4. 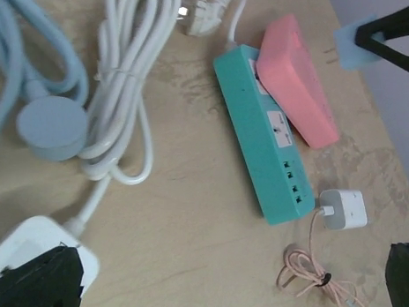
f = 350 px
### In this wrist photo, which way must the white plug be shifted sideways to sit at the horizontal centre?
left

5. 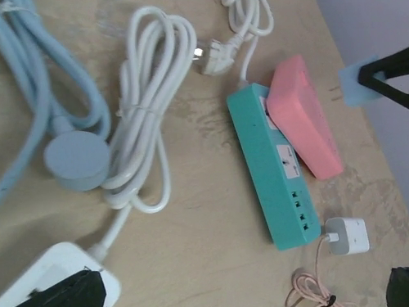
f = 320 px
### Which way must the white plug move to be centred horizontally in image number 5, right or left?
left

